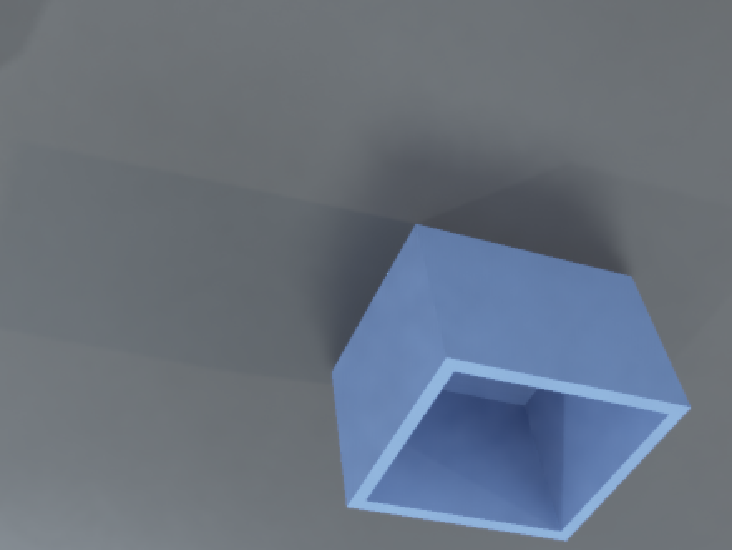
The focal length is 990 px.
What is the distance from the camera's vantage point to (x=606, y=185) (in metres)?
0.353

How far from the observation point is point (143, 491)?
1.477 feet

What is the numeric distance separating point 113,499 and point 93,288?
0.134m

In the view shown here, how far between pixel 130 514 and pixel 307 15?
269 mm

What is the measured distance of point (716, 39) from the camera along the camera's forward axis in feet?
1.036

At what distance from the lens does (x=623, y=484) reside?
48.6cm

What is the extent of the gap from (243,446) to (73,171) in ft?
0.531

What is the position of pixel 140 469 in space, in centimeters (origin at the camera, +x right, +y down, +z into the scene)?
(-10.0, 8.6, 43.9)

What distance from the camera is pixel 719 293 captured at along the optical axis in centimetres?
39.9

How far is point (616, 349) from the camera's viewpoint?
0.349 metres

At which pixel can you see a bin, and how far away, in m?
[492,424], 0.415 m

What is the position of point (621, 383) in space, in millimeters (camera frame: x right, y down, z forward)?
(84, 35, 337)

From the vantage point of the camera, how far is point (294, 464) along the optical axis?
1.470ft

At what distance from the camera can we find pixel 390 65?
1.012 feet

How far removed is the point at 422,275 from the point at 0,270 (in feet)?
0.492
